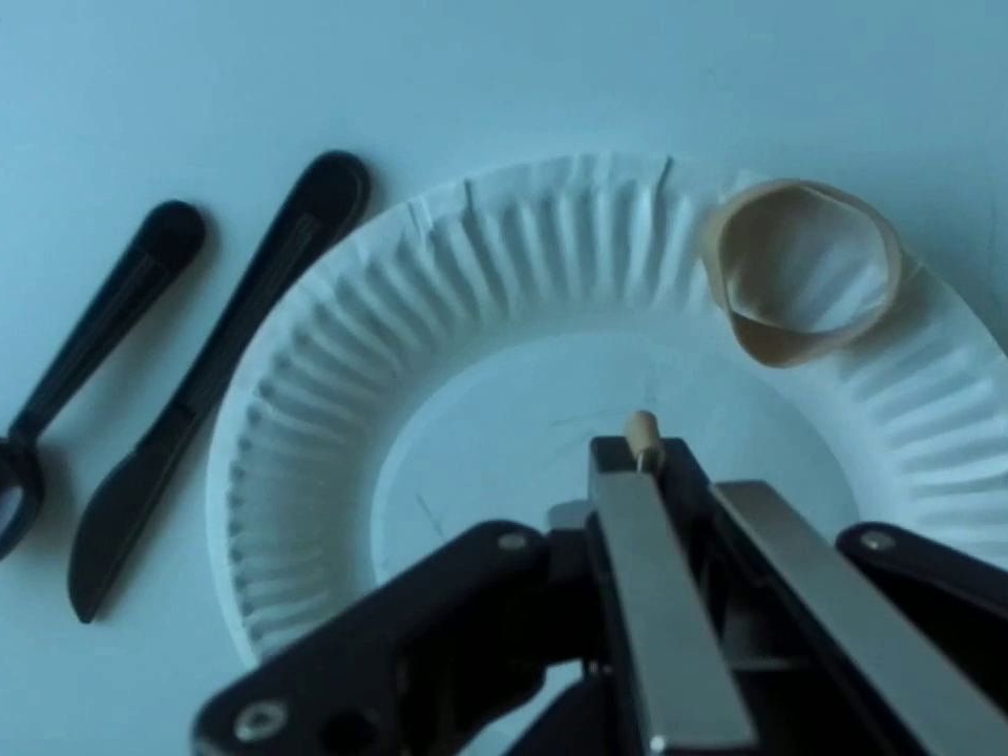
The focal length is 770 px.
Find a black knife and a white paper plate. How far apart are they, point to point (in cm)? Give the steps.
Black knife: at (317, 216), depth ≈ 20.4 cm
White paper plate: at (504, 318), depth ≈ 20.6 cm
Gap across the image ≈ 5.6 cm
Depth gap = 20.6 - 20.4 = 0.2 cm
Distance = √(gap across the image² + depth gap²) = √(5.6² + 0.2²) = 5.6 cm
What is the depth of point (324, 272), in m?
0.200
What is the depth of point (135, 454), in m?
0.242
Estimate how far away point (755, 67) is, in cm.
17.7
